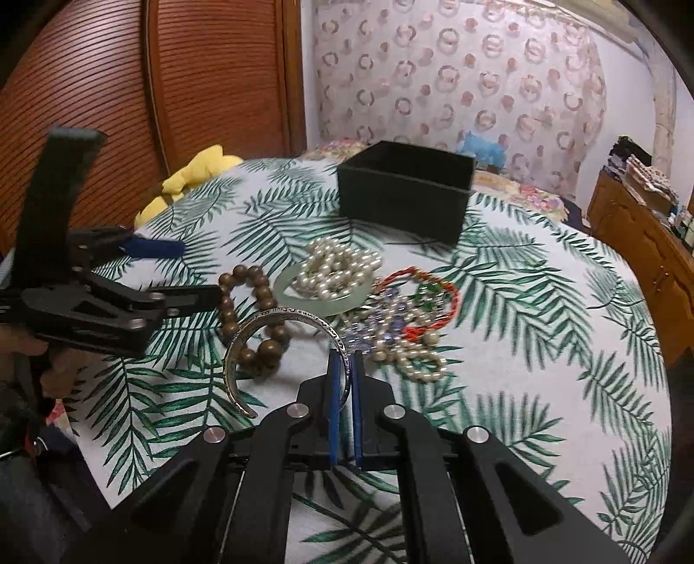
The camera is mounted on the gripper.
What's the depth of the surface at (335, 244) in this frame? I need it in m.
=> The distance between the lens and the surface at (335, 244) is 0.21 meters.
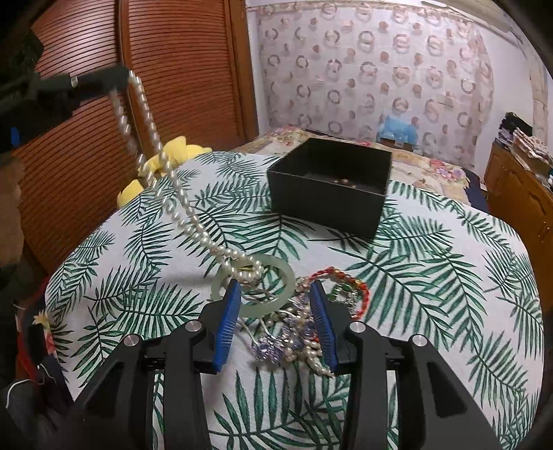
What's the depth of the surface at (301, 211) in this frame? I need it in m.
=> The distance between the lens and the surface at (301, 211) is 0.24 meters.
